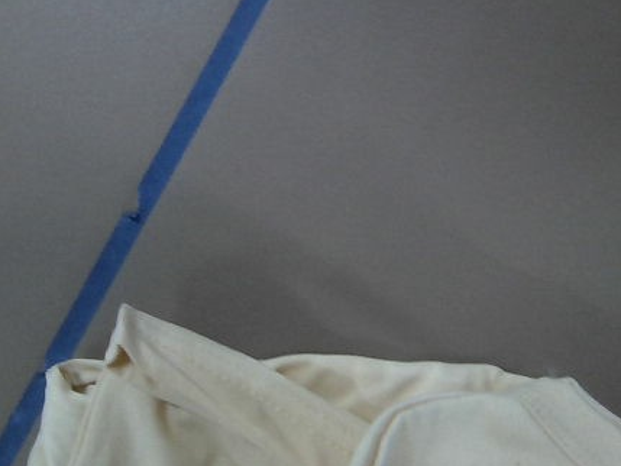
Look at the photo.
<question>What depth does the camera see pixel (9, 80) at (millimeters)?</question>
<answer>272 millimeters</answer>
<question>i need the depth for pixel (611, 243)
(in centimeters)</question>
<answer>25.0 centimeters</answer>
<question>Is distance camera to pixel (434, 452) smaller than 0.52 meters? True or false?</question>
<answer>true</answer>
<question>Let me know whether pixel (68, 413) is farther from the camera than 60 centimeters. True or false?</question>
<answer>false</answer>
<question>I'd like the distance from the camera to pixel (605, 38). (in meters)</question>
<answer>0.249 meters</answer>
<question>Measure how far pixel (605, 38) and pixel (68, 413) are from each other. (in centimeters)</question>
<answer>24.6 centimeters</answer>
